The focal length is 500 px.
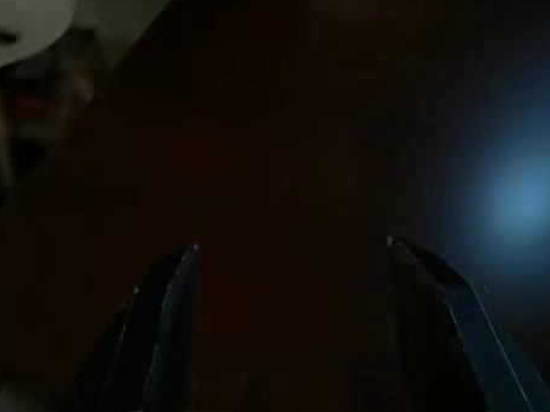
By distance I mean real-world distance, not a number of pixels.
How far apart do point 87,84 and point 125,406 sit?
1.066 m

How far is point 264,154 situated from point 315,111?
0.055 metres

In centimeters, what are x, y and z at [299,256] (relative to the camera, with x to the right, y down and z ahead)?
(1.2, 2.5, 25.0)

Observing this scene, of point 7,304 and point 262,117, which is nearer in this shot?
point 7,304

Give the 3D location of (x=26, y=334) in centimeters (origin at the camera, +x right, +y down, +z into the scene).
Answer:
(-11.6, 6.0, 22.8)

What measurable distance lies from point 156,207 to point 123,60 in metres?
0.180

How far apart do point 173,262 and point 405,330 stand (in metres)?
0.049

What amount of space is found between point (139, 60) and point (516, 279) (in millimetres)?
320

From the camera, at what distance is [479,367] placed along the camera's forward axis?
2.86 inches

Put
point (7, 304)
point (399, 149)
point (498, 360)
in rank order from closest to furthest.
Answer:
point (498, 360), point (7, 304), point (399, 149)

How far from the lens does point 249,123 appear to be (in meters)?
0.332

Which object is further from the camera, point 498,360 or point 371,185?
point 371,185

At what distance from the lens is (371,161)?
0.300 m

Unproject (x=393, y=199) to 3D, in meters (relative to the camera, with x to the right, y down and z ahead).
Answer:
(0.065, -0.004, 0.276)

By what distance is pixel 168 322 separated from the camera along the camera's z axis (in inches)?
3.28

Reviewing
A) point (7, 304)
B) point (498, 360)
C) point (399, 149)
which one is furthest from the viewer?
point (399, 149)

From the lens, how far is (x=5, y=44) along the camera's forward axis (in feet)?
3.100

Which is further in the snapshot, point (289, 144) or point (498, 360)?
point (289, 144)

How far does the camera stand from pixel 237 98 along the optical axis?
0.356 meters

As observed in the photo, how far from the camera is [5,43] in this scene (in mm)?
949

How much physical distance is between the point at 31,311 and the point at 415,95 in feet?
0.902

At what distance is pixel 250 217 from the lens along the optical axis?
0.272 m

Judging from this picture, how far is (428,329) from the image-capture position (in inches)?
3.50
